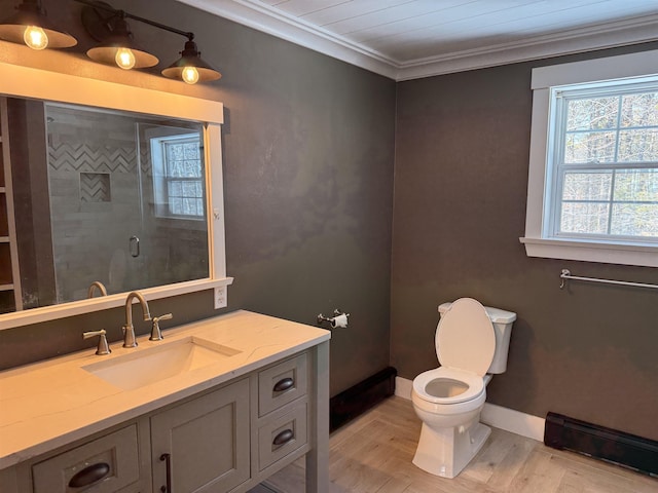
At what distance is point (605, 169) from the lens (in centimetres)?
262

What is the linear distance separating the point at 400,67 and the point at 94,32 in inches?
78.5

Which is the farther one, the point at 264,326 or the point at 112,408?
the point at 264,326

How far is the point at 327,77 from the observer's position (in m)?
2.68

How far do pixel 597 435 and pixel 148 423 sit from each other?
2.43 metres

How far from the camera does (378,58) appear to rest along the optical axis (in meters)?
2.92

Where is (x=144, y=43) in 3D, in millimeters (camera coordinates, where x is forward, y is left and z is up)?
(1837, 724, 797)

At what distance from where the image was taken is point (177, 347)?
1.90 m

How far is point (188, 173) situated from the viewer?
2080 millimetres

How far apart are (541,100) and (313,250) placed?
1556 millimetres

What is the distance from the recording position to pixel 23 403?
1.33m

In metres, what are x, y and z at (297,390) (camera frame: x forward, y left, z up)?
(1.89, 0.13, -0.58)

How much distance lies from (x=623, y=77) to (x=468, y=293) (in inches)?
58.0

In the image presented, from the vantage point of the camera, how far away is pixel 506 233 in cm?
287

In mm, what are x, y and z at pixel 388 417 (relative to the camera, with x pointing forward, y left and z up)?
(3107, -393, -1137)

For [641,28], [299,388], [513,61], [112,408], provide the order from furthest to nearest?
[513,61] → [641,28] → [299,388] → [112,408]

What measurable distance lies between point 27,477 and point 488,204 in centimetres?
261

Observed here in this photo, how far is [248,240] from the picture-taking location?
234cm

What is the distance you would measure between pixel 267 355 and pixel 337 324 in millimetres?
1044

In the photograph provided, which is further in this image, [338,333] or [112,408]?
[338,333]

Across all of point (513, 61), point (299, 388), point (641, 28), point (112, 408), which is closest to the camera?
point (112, 408)

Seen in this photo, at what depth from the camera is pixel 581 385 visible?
106 inches

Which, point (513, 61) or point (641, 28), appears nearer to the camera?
point (641, 28)
